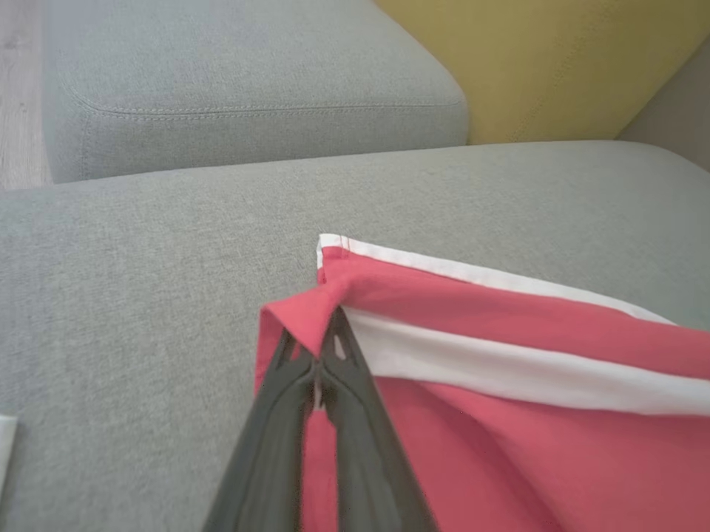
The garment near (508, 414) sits 16.7 cm from the camera.
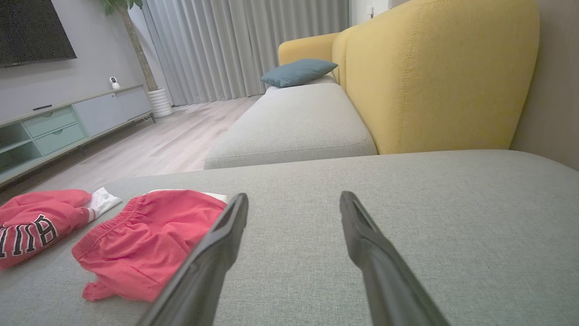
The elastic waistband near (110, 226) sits 27.0 cm from the camera.
